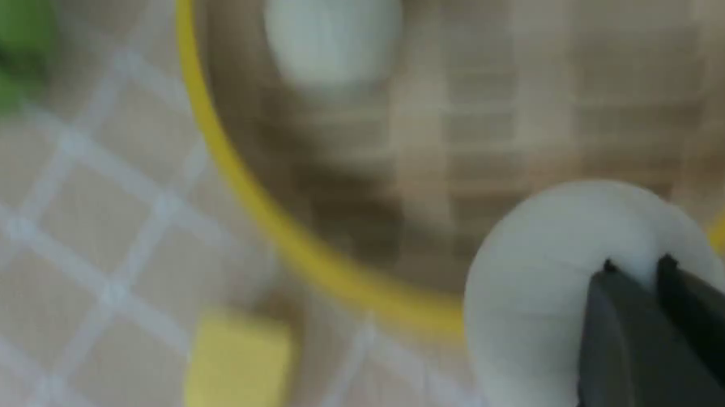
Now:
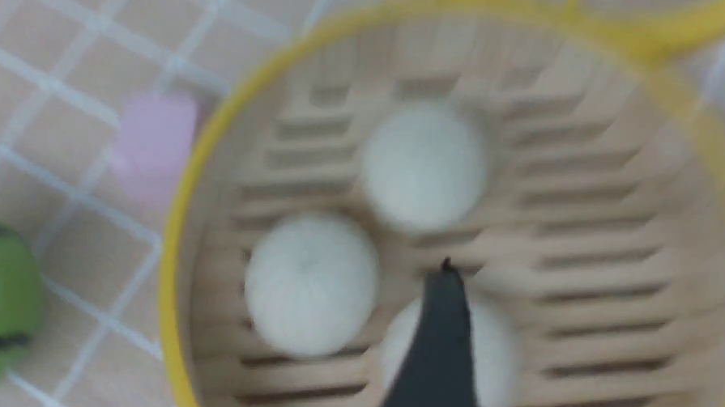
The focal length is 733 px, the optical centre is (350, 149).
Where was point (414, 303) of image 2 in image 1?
[441, 44]
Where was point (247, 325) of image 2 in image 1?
[267, 60]
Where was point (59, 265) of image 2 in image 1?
[72, 4]
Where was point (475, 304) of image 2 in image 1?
[505, 48]
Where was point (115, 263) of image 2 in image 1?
[129, 4]
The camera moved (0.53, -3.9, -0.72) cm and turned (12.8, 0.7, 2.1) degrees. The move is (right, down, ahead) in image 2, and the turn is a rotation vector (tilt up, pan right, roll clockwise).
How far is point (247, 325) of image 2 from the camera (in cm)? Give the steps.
Same point in image 1: (267, 60)
Lens distortion: small
With the camera's turn undone = (267, 60) rotated by (-12.8, -0.7, -2.1) degrees = (258, 228)
Shift in y = 228 - 325 = -97 px
Pixels from centre = 228 - 149 = 79 px
Depth = (focal length × move down - pixels from centre × move ahead) / shift = (733 × (-3.9) - 79 × (-0.72)) / (-97) = (-2858.7 - (-56.88)) / (-97) = -2801.82 / (-97) = 28.9 cm
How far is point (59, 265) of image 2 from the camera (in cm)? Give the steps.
Same point in image 1: (72, 4)
Lens distortion: small
With the camera's turn undone = (72, 4) rotated by (-12.8, -0.7, -2.1) degrees = (64, 180)
Shift in y = 180 - 265 = -85 px
Pixels from centre = 180 - 149 = 31 px
Depth = (focal length × move down - pixels from centre × move ahead) / shift = (733 × (-3.9) - 31 × (-0.72)) / (-85) = (-2858.7 - (-22.32)) / (-85) = -2836.38 / (-85) = 33.4 cm
